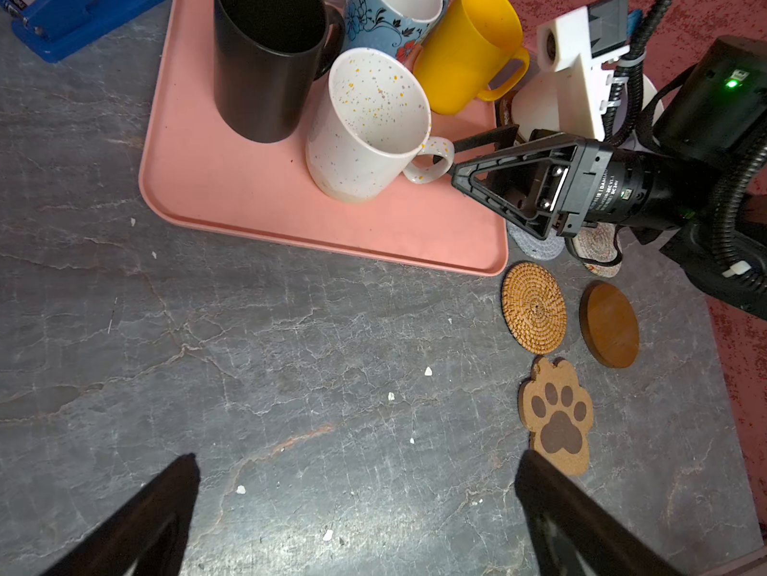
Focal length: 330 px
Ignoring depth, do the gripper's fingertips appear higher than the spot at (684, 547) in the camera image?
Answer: Yes.
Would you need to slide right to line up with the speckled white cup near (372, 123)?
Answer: yes
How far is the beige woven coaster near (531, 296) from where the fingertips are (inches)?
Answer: 15.0 inches, roughly.
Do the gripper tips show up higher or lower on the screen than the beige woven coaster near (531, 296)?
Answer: The gripper tips are lower in the shot.
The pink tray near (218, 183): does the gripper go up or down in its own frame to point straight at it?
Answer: You'd move up.
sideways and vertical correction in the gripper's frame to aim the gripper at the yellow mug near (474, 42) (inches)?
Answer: Go 4.7 inches right and 5.6 inches up.
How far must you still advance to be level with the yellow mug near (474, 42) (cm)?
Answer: Roughly 31.9 centimeters ahead of the tips.
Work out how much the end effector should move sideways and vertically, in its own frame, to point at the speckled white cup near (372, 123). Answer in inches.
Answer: It's 0.7 inches right and 3.1 inches up.
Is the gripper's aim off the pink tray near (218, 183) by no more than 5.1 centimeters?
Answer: no
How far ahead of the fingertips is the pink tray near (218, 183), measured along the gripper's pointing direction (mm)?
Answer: 234 millimeters from the fingertips.
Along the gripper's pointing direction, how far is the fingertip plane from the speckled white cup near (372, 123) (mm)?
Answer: Estimated 277 millimeters.
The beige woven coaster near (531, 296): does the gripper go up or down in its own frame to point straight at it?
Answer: Move the gripper down.
